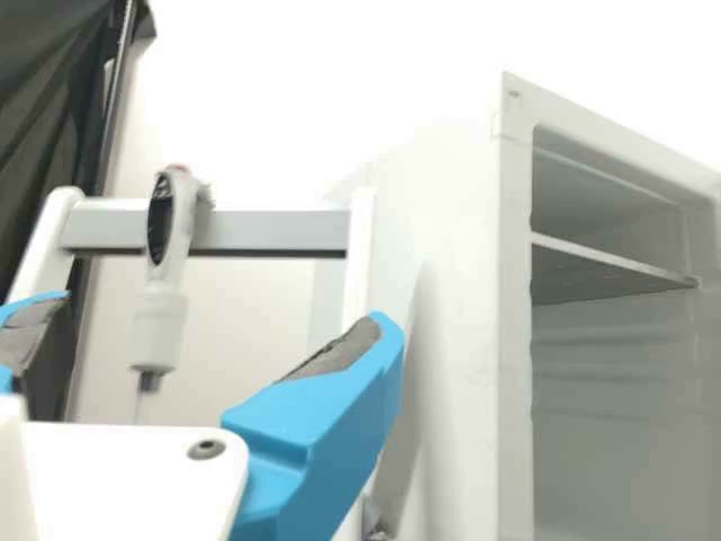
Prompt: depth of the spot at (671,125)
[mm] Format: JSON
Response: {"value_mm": 640}

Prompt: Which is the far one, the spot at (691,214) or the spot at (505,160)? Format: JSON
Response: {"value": "spot at (691,214)"}

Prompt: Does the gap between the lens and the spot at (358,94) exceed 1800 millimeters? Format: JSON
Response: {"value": false}

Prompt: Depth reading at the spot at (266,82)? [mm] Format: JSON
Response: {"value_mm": 1264}

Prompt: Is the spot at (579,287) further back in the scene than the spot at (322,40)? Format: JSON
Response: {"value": false}

